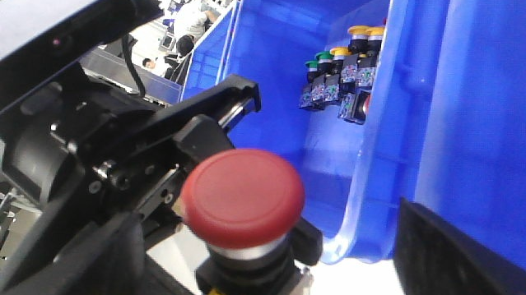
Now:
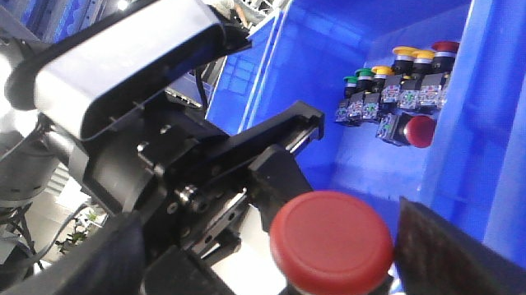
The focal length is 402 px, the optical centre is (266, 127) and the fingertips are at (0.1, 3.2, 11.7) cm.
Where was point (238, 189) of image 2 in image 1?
[170, 165]
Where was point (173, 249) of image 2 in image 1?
[91, 226]
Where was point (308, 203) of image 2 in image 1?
[220, 162]
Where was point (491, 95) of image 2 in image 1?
[424, 55]
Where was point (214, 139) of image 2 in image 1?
[136, 114]
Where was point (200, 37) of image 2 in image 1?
[101, 4]
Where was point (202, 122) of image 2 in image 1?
[129, 101]
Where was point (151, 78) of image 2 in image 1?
[52, 50]
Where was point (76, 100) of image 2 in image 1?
out of view
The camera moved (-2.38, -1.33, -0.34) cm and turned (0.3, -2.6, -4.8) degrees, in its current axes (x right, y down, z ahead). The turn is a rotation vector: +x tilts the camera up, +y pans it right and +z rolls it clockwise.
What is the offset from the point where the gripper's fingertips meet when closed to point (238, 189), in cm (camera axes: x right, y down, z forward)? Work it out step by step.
Match in image 1: (170, 165)
Lens distortion: small
Without the rotation = (170, 165) rotated by (-0.3, 2.6, 4.8) degrees = (186, 159)
Parallax in x = 186 - 238 = -52 px
Pixels from centre = 186 - 266 = -80 px
Depth = (focal length * move right - pixels from centre * move ahead) / parallax = (402 * (-2.38) - (-80) * (-0.34)) / (-52) = (-956.76 - 27.2) / (-52) = -983.96 / (-52) = 18.9 cm
Right of the camera = (x - centre x) * depth / focal length = (238 - 266) * 18.9 / 402 = -1.3 cm
Down from the camera = (y - centre y) * depth / focal length = (189 - 127) * 18.9 / 402 = 2.9 cm
Offset = (right, down, depth) - fingertips = (-1.3, 2.9, 18.9) - (0.1, 3.2, 11.7) = (-1.4, -0.3, 7.2) cm
Would closing now pinch that exact spot? no
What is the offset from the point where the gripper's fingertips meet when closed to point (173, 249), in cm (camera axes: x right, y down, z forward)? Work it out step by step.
Match in image 1: (91, 226)
Lens distortion: small
Without the rotation = (91, 226) rotated by (-0.3, 2.6, 4.8) degrees = (105, 212)
Parallax in x = 105 - 173 = -68 px
Pixels from centre = 105 - 266 = -161 px
Depth = (focal length * move right - pixels from centre * move ahead) / parallax = (402 * (-2.38) - (-161) * (-0.34)) / (-68) = (-956.76 - 54.74) / (-68) = -1011.5 / (-68) = 14.9 cm
Right of the camera = (x - centre x) * depth / focal length = (173 - 266) * 14.9 / 402 = -3.4 cm
Down from the camera = (y - centre y) * depth / focal length = (249 - 127) * 14.9 / 402 = 4.5 cm
Offset = (right, down, depth) - fingertips = (-3.4, 4.5, 14.9) - (0.1, 3.2, 11.7) = (-3.5, 1.3, 3.2) cm
Would closing now pinch that exact spot? no
